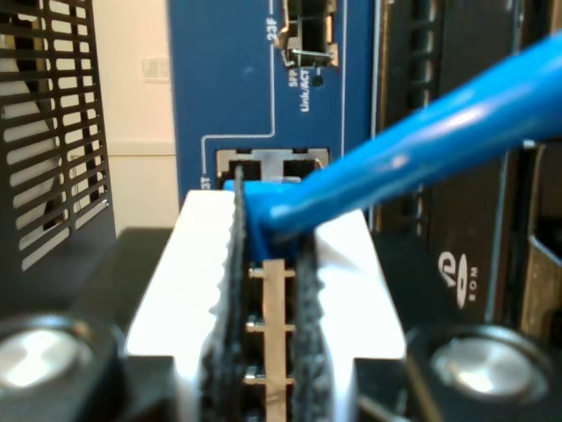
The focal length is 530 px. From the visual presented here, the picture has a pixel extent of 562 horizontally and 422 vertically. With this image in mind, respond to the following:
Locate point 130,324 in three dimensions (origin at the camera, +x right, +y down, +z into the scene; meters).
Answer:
(-0.020, 0.015, 0.070)

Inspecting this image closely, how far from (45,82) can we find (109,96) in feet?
6.652

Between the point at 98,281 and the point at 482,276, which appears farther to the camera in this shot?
the point at 482,276

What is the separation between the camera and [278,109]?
4.71 inches

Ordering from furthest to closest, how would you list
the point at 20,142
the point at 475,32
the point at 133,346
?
the point at 20,142
the point at 475,32
the point at 133,346

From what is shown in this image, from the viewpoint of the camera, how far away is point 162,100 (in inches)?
90.13

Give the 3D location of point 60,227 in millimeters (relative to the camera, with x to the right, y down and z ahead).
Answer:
(-173, 14, 410)

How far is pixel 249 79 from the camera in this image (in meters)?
0.118

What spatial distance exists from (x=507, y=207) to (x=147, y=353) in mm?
85

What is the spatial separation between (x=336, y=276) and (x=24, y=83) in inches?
13.62

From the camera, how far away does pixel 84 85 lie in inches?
18.59

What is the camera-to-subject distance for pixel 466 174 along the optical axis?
11.4 cm

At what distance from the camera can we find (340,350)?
0.066 m

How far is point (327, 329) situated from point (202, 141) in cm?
6.5

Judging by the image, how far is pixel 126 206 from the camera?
2.357 meters

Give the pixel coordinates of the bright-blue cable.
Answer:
(421,141)

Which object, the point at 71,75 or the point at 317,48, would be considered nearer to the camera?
the point at 317,48

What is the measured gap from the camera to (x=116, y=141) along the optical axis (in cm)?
231.6
